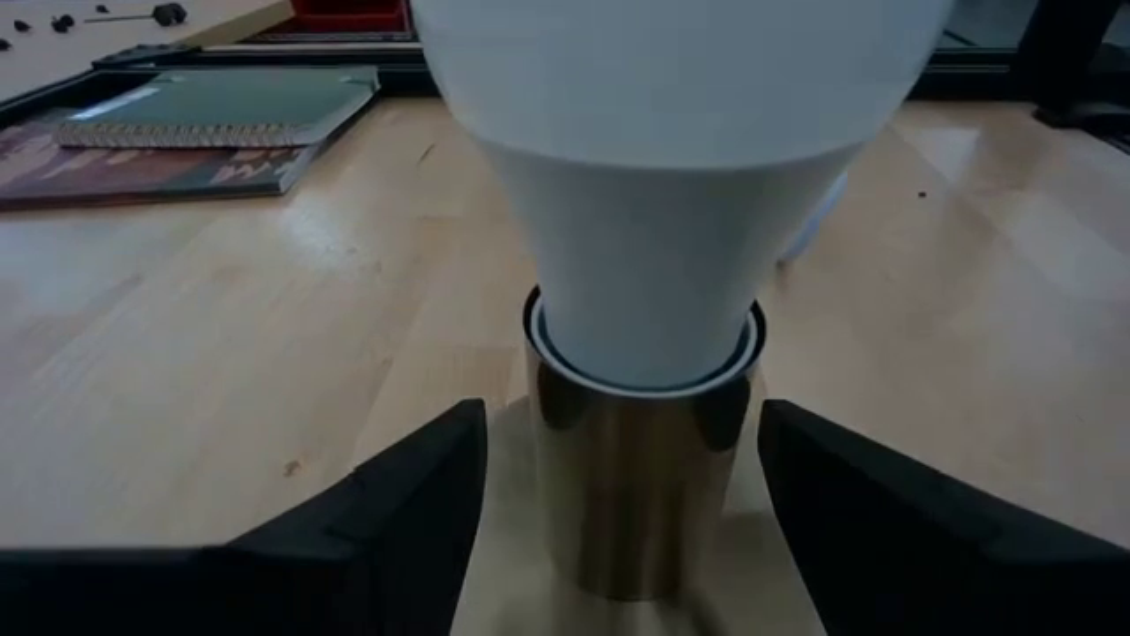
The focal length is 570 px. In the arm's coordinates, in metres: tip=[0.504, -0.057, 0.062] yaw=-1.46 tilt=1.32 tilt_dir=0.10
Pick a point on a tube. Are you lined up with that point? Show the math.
Tube: pixel (645, 469)
Going straight down, the gripper lands at: (622, 422)
Gap right in the image ~ 0.004 m
Gap up in the image ~ -0.008 m
Image right, in the arm's axes = (cos(yaw), sin(yaw)) = (cos(-1.46), sin(-1.46)) = (0.111, -0.994)
Image up, in the arm's axes = (-sin(yaw), cos(yaw)) = (0.994, 0.111)
Move = gap right * image right + gap up * image up = 0.004 * (0.111, -0.994) + (-0.008) * (0.994, 0.111) = (-0.008, -0.005) m
Goal = tip + move = (0.504, -0.057) + (-0.008, -0.005) = (0.496, -0.062) m
Distance to move = sqrt((-0.008)**2 + (-0.005)**2) = 0.009 m
Lined up (within 0.02 m)? 0.009 < 0.02, so yes
